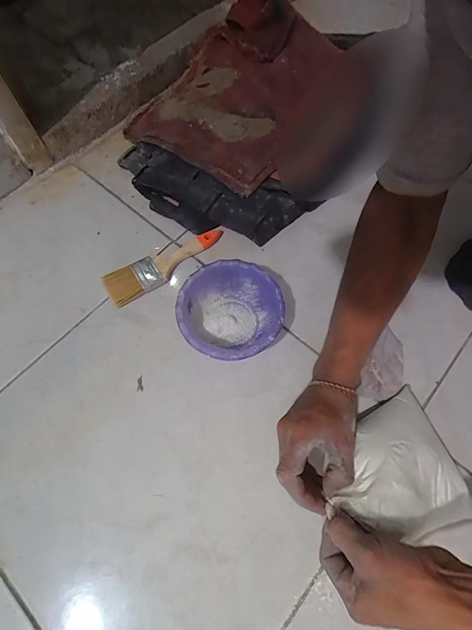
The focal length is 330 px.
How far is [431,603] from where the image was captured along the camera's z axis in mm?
229

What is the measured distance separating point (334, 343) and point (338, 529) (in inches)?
6.45

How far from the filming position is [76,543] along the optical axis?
0.347m

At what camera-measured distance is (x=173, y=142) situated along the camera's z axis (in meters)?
0.530

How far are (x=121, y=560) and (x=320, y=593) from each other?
0.668ft

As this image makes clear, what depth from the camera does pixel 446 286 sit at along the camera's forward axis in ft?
1.518

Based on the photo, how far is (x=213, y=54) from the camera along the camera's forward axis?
0.617 meters

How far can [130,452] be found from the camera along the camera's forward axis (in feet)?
1.252

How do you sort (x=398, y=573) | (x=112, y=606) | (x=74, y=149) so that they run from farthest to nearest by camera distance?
1. (x=74, y=149)
2. (x=112, y=606)
3. (x=398, y=573)

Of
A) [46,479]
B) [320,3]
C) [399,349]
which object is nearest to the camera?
[46,479]

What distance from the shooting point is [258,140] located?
53.6 centimetres

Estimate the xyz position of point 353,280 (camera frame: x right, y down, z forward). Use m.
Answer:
(0.124, -0.037, 0.349)

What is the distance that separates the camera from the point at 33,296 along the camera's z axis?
1.502ft

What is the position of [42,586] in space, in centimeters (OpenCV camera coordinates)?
(-19.6, 27.4, 33.3)

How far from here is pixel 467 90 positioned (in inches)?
9.29

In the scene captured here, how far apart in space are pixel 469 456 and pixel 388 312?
201mm

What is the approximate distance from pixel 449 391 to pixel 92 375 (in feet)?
1.462

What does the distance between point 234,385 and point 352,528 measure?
193mm

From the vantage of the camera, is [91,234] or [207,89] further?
[207,89]

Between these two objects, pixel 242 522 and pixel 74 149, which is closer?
pixel 242 522

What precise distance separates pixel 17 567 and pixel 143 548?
13.0 centimetres

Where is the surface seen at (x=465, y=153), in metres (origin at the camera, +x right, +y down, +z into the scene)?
(0.191, -0.135, 0.275)

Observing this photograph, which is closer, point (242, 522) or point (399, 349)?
point (242, 522)
